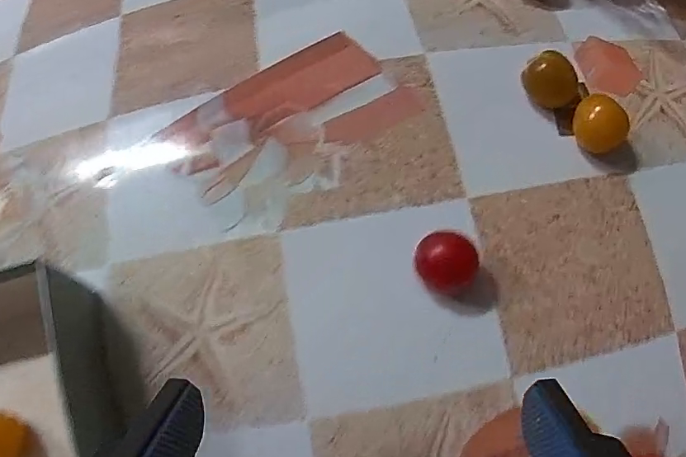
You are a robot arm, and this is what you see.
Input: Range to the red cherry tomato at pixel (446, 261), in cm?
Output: 15.0 cm.
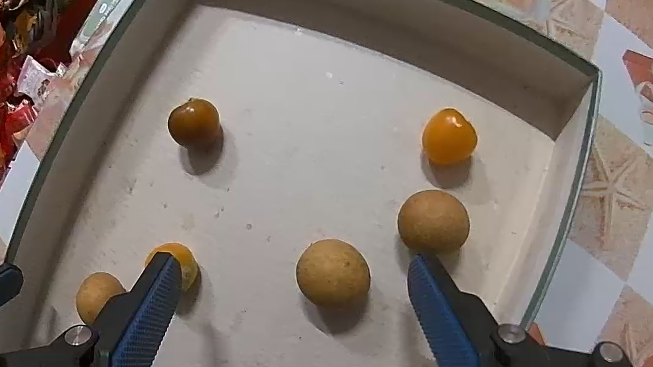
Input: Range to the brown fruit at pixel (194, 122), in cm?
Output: 15.4 cm.
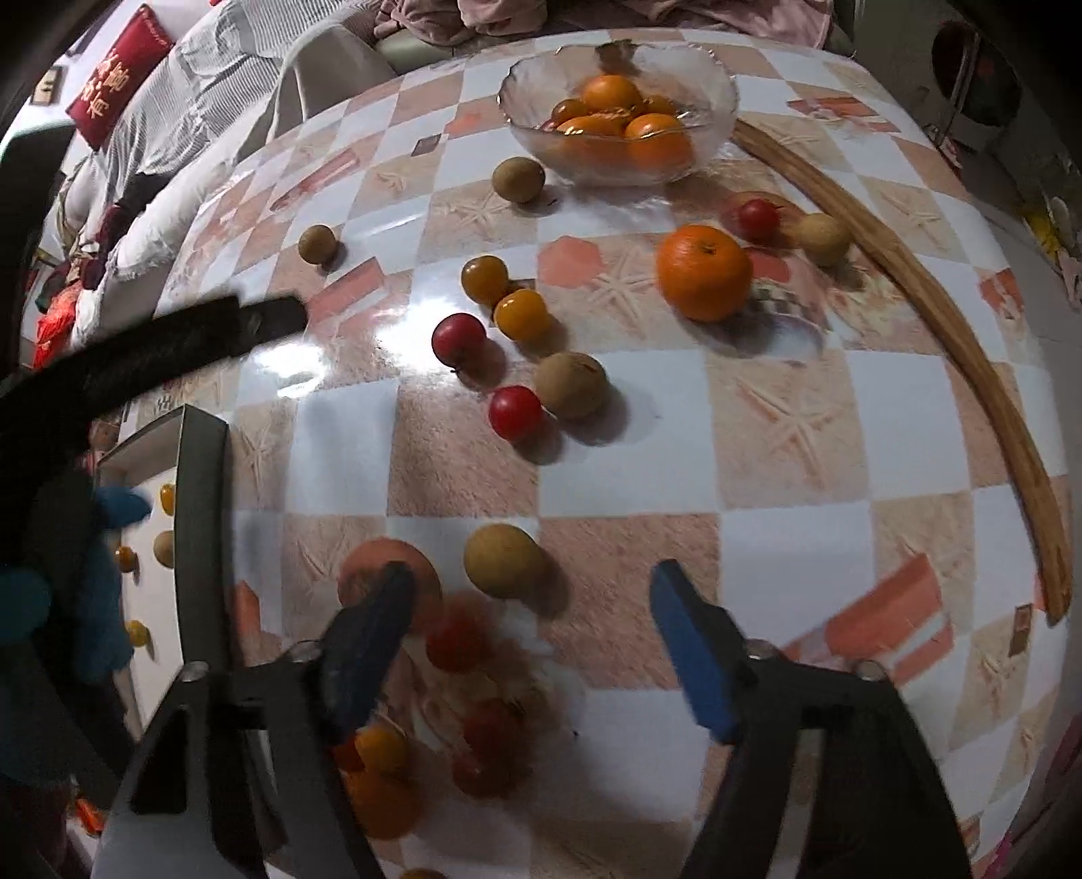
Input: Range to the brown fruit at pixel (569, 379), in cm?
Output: 13.8 cm.
